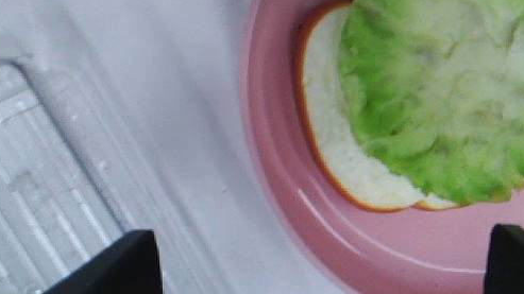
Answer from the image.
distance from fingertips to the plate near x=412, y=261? 0.136 metres
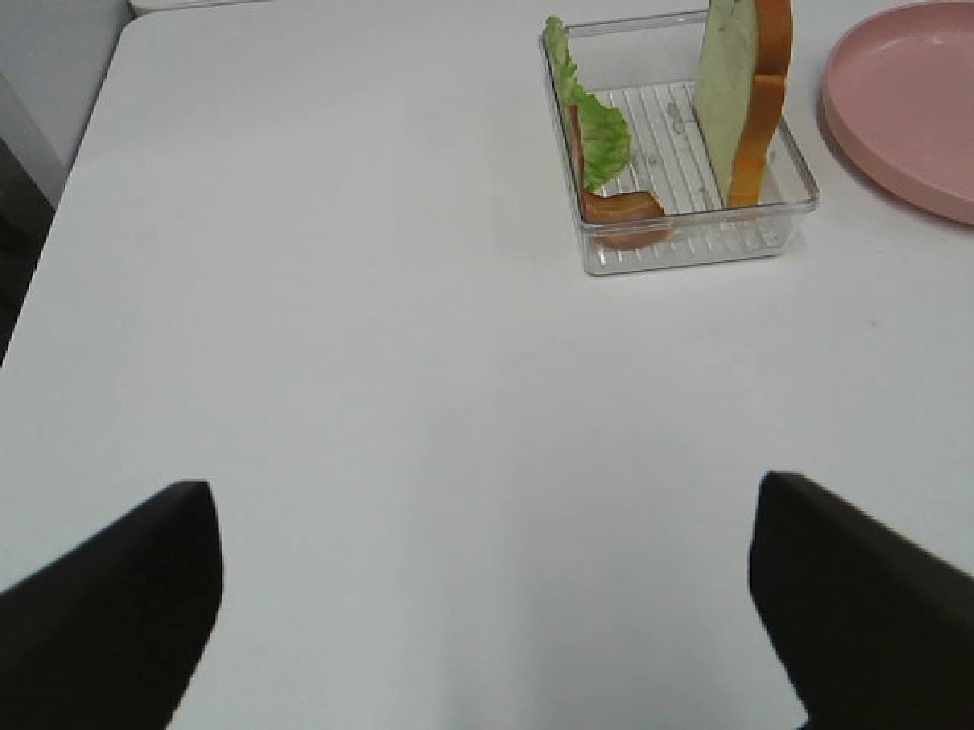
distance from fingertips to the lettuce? 0.440 metres
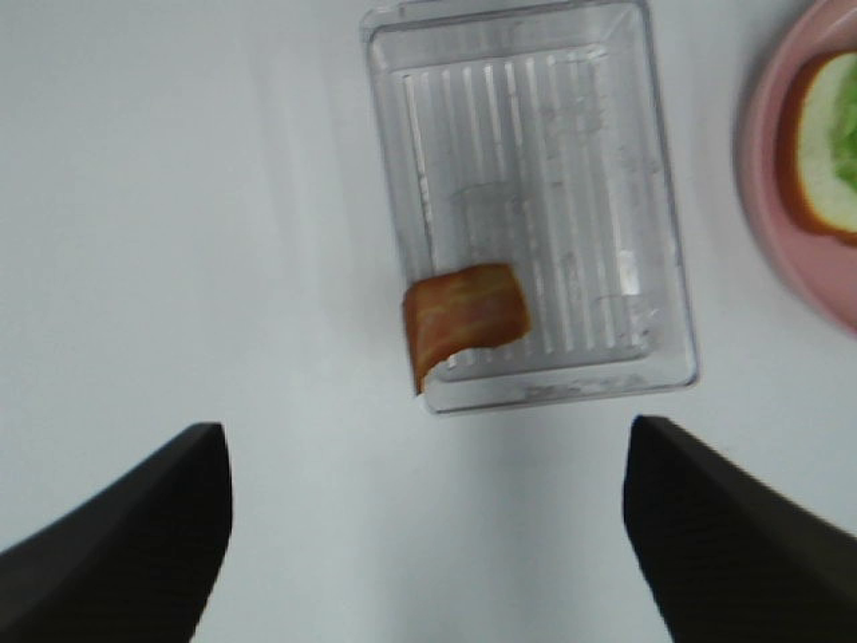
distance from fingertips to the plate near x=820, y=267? 0.315 metres
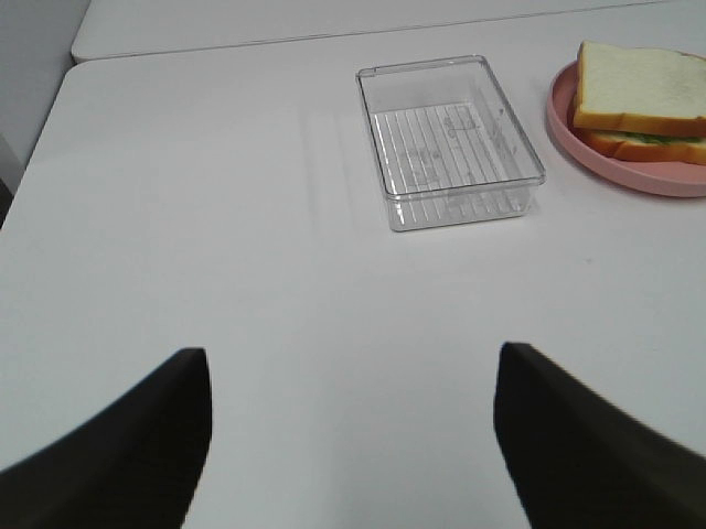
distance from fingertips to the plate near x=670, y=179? 0.449 metres
